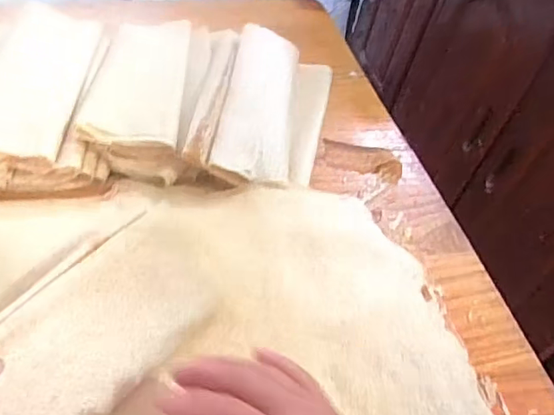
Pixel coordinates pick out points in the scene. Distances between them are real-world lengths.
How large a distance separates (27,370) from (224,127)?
0.330 m

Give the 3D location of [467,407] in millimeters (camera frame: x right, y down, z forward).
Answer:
(160, 169, 452)

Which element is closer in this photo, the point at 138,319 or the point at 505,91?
the point at 138,319

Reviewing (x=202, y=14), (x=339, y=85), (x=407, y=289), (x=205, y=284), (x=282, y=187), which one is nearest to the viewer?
(x=205, y=284)

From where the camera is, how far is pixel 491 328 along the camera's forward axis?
1.707 feet

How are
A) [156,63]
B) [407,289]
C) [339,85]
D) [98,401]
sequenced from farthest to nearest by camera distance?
[339,85] → [156,63] → [407,289] → [98,401]

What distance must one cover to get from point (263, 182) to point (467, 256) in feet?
0.775

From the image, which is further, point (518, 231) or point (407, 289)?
point (518, 231)

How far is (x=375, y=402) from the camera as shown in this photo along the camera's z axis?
428mm

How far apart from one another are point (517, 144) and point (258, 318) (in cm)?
64.9

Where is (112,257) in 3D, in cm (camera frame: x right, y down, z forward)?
(-12.7, 3.8, 38.3)

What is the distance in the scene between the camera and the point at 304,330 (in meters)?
0.449

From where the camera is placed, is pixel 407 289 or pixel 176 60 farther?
pixel 176 60

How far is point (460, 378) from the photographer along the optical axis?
18.35 inches

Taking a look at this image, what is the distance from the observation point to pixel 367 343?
1.490ft

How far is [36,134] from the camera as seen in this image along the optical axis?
524 millimetres

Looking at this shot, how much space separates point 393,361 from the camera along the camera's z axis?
45.3cm

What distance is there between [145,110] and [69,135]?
92 mm

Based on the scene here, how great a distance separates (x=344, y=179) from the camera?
0.622 m

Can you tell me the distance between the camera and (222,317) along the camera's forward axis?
1.402ft

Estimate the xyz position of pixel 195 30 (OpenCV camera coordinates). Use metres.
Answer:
(-0.120, -0.259, 0.732)

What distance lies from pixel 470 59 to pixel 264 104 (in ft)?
1.793

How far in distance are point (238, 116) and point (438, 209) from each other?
10.14 inches
